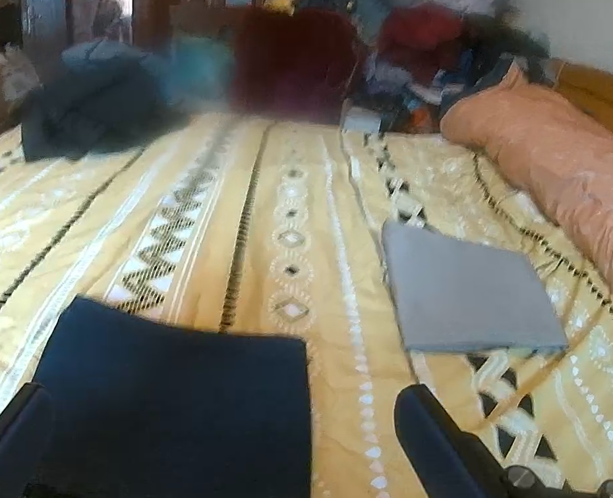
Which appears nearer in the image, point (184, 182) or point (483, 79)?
point (184, 182)

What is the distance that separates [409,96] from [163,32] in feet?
4.75

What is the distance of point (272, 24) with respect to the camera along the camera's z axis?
1571 mm

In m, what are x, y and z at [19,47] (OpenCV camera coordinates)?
(-1.655, -1.308, 1.798)

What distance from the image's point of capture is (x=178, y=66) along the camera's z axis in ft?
5.10

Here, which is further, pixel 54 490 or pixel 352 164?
pixel 352 164

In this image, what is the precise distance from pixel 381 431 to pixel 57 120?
3.391 feet

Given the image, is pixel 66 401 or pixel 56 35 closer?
pixel 66 401

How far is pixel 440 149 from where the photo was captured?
140.8cm

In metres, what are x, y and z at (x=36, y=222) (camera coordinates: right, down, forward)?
(-0.513, -0.060, 0.655)

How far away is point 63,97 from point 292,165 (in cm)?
65.4

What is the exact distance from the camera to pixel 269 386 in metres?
0.42

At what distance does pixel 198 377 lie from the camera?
413mm

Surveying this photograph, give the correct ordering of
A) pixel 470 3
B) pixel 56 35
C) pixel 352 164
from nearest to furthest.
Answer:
pixel 352 164 → pixel 470 3 → pixel 56 35

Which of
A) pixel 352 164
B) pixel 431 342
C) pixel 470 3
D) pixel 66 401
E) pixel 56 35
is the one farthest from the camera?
pixel 56 35

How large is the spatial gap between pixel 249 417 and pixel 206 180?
0.66m

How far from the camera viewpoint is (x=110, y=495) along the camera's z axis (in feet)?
0.90

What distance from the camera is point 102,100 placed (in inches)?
36.85

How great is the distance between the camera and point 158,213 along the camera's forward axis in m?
0.76

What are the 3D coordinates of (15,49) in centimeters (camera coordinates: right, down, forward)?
(-163.1, -126.0, 173.8)

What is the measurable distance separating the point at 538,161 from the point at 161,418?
1.04 meters

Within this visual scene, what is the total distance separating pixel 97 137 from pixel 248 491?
96.1 cm

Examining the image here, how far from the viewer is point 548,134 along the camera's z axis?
99.6 centimetres
